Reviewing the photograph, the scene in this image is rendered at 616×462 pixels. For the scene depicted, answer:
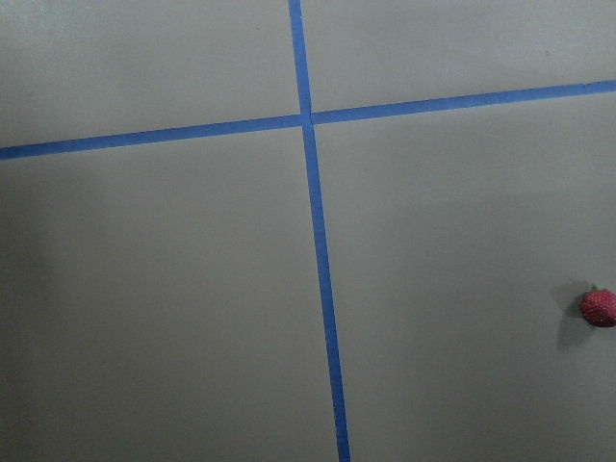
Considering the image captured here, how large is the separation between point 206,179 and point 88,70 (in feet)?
0.434

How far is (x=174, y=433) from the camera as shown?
37.8 centimetres

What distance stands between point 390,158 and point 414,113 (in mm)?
42

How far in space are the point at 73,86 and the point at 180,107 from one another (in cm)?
9.0

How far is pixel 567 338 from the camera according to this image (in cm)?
37.6

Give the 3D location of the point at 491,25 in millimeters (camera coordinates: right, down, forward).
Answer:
(151, -172, 368)

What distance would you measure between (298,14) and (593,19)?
0.244 meters

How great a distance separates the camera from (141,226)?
37.2 cm

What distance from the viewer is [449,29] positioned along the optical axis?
368mm

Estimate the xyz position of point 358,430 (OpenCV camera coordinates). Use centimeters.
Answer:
(4.2, 16.6, 37.8)

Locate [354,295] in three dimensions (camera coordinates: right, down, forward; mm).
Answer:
(39, 52, 374)

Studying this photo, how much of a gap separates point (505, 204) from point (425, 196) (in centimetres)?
6.7

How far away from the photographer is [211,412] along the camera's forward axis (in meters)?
0.377

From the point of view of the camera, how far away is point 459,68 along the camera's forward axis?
36.9 cm

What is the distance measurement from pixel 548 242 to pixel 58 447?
17.63 inches

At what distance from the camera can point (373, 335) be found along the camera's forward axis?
0.375m

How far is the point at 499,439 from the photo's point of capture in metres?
0.379

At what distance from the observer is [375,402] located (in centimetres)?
37.7
